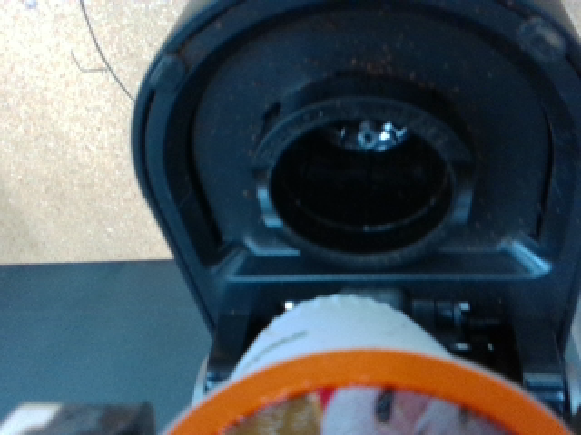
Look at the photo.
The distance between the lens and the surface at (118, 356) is 52.9 centimetres.
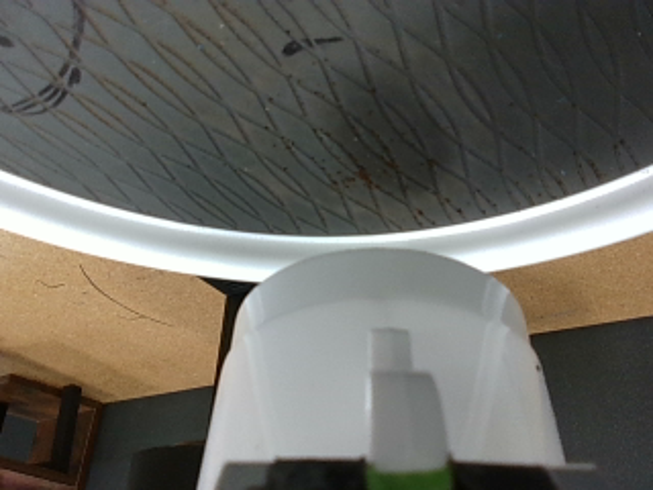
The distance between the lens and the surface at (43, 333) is 77.7 centimetres.
